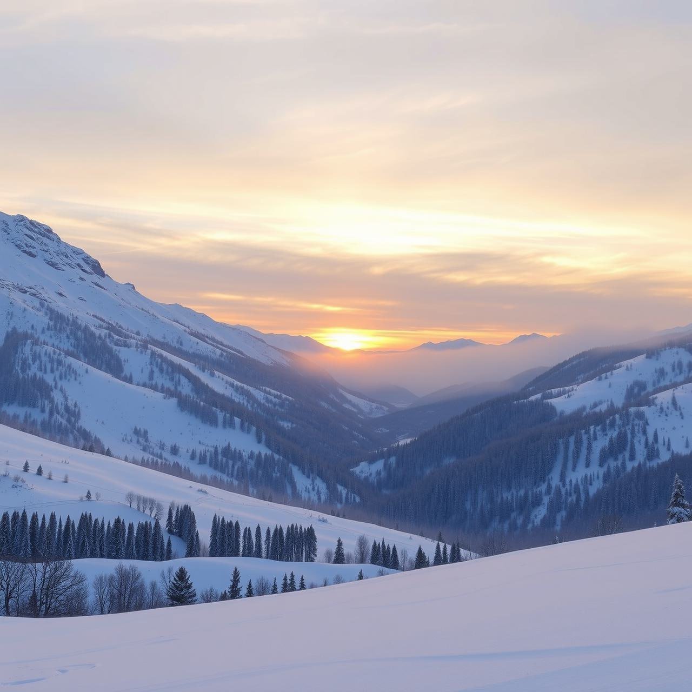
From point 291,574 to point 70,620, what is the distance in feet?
184

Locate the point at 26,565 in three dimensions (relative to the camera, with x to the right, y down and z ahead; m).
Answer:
(-26.86, 18.49, 55.09)

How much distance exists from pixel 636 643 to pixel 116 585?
64.8 metres

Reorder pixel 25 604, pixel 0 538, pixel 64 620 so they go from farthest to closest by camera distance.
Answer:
pixel 0 538 → pixel 25 604 → pixel 64 620

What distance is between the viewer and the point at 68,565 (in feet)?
191

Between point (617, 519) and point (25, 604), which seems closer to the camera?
point (25, 604)

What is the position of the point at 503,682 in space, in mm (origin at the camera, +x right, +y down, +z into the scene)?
(2138, 4566, 8883)

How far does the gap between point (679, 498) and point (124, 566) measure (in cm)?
5393

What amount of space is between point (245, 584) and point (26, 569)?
27.0 meters

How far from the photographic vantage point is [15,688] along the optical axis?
40.1ft

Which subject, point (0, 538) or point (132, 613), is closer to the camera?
point (132, 613)

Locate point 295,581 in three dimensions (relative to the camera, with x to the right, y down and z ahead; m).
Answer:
(-6.01, 28.36, 78.69)

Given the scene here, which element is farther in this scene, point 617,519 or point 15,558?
point 617,519

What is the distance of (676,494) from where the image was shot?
47.1m

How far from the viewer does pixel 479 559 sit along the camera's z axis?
23.8m

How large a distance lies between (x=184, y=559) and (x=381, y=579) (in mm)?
60149

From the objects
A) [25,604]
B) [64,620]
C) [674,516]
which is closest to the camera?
[64,620]

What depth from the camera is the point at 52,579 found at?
53.3 metres

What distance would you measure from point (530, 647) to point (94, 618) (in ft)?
55.9

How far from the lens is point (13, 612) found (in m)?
52.6

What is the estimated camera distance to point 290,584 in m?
73.8

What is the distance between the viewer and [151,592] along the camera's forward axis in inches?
2675

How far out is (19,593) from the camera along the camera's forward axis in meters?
52.3
